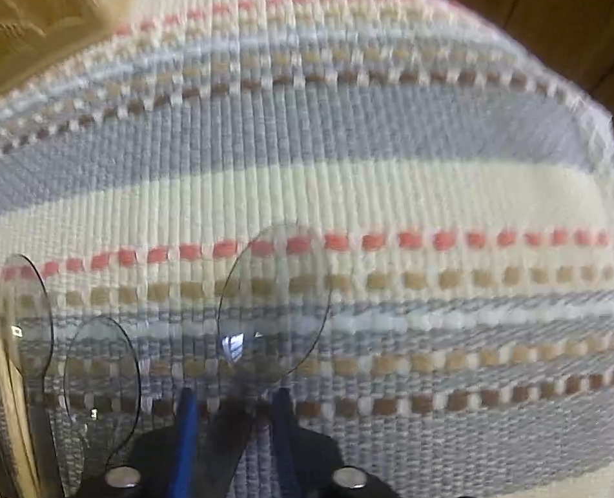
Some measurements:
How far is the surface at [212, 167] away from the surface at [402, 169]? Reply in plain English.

They're about 7.2 cm apart.

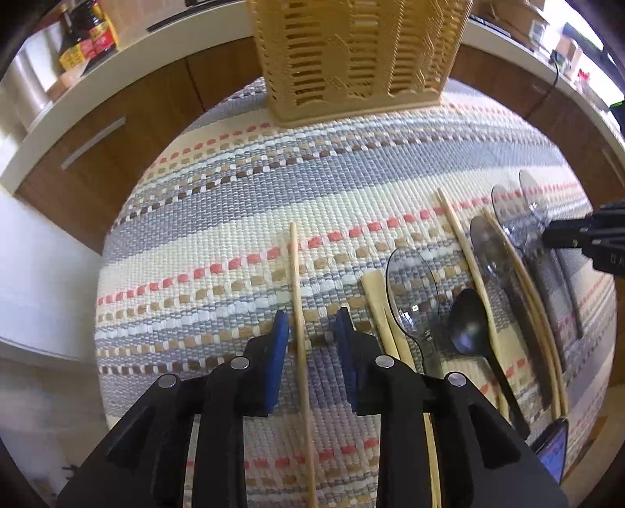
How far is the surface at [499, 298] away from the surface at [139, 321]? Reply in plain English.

They're about 25.2 cm apart.

